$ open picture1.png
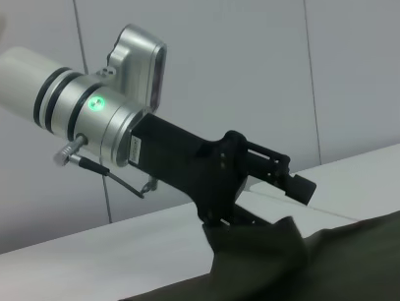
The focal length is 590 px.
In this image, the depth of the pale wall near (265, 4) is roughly 100 cm.
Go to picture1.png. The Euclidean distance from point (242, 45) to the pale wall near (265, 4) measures 8 cm.
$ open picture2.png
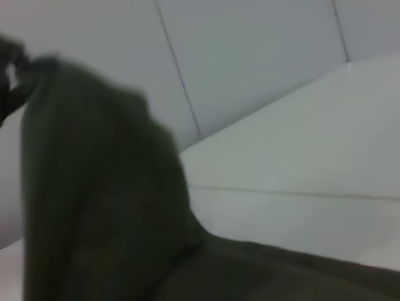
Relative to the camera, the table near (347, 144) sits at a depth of 75 cm.
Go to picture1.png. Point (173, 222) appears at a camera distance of 83 cm.
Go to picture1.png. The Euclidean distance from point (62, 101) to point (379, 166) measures 62 cm.
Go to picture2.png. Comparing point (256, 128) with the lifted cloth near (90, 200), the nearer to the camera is the lifted cloth near (90, 200).
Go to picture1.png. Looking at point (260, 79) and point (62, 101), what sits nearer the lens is point (62, 101).
